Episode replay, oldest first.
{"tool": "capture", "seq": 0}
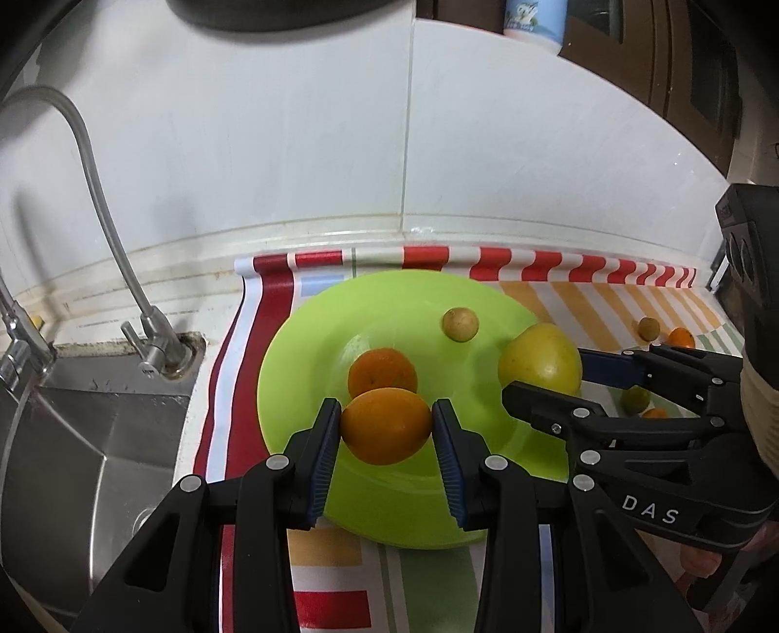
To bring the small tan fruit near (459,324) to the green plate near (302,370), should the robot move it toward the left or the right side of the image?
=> Left
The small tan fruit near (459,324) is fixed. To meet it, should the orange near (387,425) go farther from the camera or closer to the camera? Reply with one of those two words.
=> Farther
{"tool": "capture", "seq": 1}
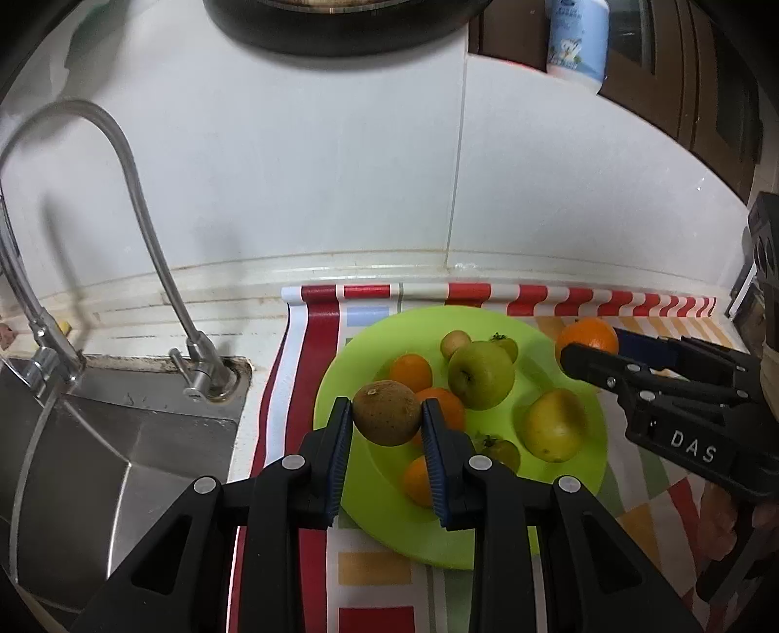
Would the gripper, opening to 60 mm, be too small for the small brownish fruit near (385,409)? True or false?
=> False
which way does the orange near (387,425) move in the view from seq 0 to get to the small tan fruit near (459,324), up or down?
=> Up
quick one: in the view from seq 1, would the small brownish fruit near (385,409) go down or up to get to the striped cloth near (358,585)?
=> Down
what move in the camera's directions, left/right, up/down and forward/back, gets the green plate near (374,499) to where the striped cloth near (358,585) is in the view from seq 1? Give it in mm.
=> Left 9 mm; down 45 mm; back 32 mm
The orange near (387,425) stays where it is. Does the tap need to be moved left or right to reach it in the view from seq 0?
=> Right
